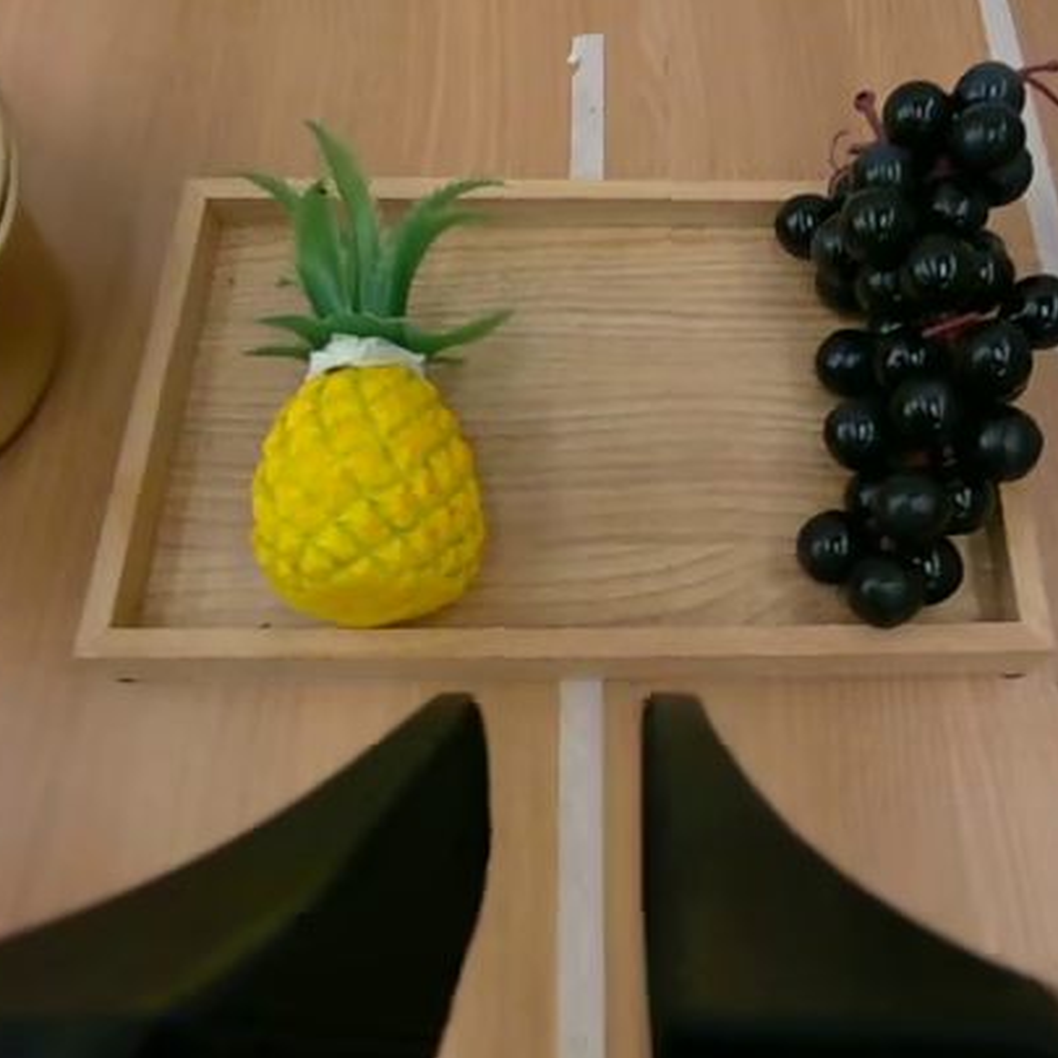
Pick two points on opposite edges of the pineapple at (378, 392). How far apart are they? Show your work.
Physical span: about 11.4 cm
Edges: (377, 207), (380, 622)
Span in the image = sqrt((380 - 377)^2 + (622 - 207)^2) = 415 px
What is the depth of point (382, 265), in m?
0.28
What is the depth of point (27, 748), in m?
0.28
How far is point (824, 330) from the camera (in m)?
0.33
